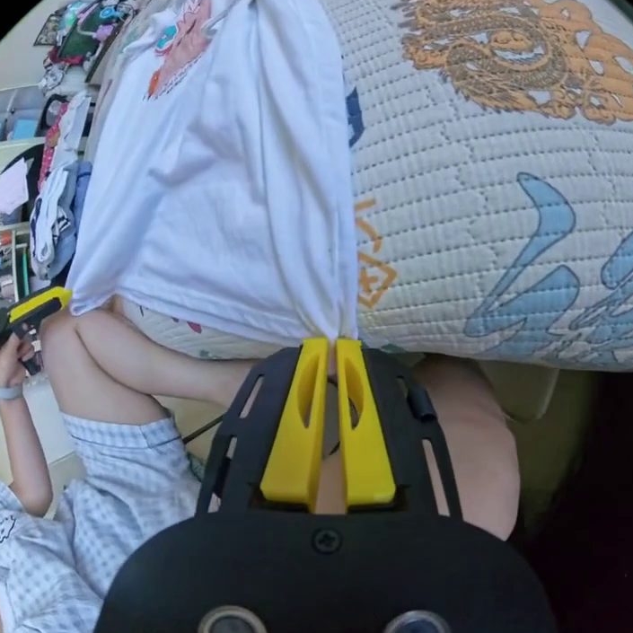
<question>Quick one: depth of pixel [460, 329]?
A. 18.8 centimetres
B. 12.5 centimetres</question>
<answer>B</answer>
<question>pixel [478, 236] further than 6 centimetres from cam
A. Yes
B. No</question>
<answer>A</answer>
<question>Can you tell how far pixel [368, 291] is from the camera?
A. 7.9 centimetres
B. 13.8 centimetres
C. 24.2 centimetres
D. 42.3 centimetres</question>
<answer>B</answer>
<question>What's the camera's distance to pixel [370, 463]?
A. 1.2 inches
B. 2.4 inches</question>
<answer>B</answer>
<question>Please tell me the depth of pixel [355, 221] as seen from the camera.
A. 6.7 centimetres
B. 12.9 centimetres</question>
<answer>B</answer>
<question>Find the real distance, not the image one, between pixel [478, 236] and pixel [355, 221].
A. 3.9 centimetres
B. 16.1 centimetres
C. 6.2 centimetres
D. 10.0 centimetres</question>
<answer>C</answer>
